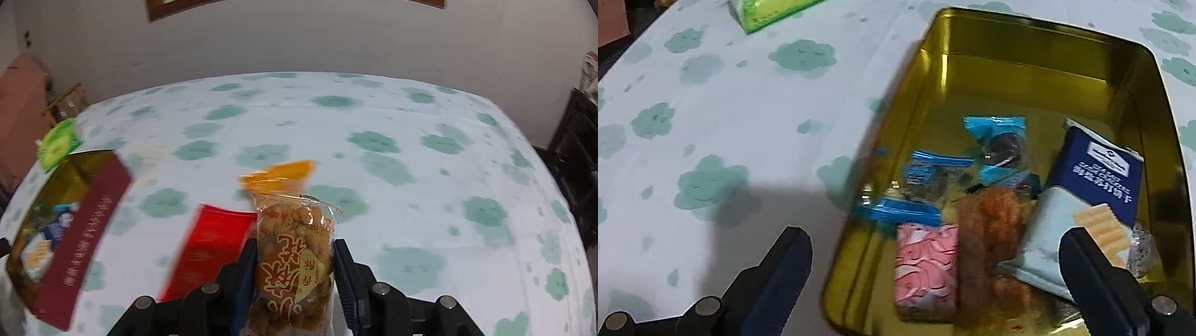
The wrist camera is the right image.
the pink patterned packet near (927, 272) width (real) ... 3.1 centimeters.
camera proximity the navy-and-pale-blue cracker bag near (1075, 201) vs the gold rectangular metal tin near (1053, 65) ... The navy-and-pale-blue cracker bag.
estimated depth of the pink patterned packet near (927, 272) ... 16.7 centimeters.
